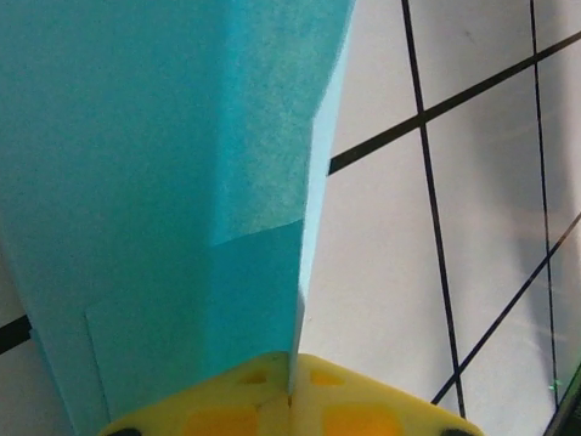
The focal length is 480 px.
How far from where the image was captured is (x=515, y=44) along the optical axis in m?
0.200

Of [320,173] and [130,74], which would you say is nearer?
[130,74]

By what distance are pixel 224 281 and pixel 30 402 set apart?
43mm

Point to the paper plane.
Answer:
(157, 115)

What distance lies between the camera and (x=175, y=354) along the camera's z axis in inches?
3.92

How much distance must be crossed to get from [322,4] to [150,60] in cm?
5.1

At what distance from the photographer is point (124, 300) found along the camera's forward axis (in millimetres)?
89

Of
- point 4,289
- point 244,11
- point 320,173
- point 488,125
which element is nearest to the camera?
point 4,289

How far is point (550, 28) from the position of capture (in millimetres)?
225

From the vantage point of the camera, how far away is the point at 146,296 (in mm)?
93

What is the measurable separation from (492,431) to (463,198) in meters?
0.115

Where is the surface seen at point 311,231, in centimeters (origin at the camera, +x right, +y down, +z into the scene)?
(0.5, 0.3, 12.2)

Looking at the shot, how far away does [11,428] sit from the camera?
7.7 cm

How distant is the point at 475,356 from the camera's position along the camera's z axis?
199 millimetres

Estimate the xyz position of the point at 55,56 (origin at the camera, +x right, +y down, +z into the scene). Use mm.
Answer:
(-38, -26, 75)

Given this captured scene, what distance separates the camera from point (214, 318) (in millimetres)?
106

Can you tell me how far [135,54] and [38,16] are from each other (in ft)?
0.055

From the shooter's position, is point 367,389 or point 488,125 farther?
point 488,125
